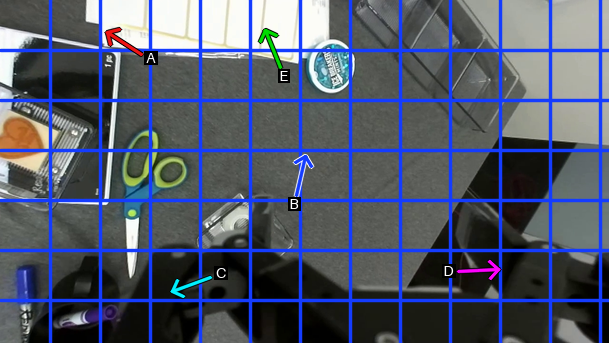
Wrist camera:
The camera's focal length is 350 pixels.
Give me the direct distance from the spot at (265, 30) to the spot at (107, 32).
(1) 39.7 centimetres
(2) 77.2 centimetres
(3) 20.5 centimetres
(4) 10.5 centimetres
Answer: 3
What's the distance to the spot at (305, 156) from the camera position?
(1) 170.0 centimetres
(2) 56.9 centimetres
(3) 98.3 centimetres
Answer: 2
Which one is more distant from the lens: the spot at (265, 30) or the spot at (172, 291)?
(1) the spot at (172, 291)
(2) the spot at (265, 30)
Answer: 2
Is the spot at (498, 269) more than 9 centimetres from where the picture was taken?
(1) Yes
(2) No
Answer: 1
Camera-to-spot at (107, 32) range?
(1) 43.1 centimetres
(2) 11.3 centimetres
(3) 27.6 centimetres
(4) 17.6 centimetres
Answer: 1
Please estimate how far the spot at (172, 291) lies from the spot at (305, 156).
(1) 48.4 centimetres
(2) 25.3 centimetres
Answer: 1
